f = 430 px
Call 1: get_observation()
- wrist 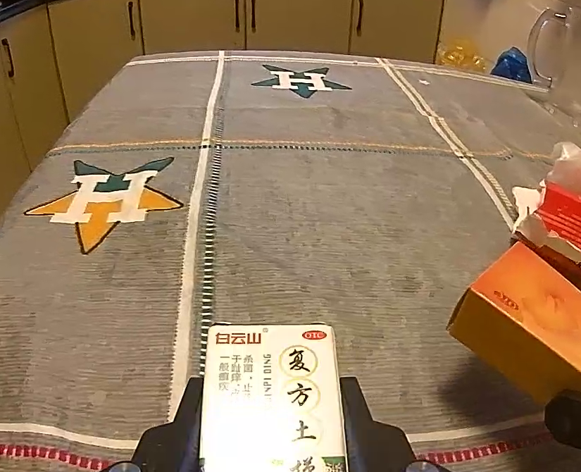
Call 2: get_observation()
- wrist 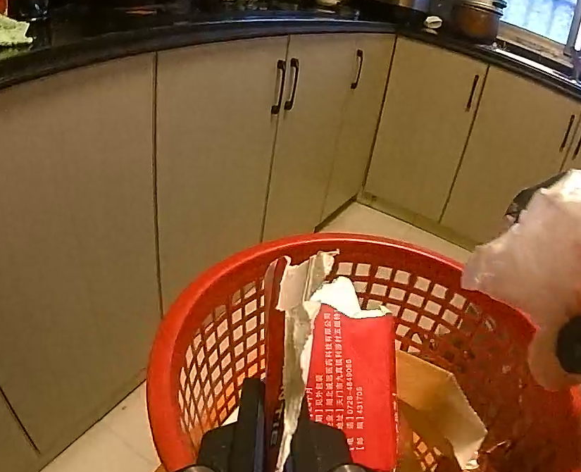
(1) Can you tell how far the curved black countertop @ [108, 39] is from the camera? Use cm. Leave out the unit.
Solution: 50.5
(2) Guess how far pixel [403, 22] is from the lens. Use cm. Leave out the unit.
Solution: 145.2
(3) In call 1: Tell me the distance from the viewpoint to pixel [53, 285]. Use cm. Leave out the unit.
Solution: 19.5
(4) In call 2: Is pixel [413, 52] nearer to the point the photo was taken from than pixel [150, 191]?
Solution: No
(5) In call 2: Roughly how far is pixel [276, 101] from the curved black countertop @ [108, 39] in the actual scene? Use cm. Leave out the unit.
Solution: 49.9
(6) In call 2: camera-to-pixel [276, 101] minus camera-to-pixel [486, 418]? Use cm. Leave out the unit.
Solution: 73.3
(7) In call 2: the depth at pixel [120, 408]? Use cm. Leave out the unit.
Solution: 87.1
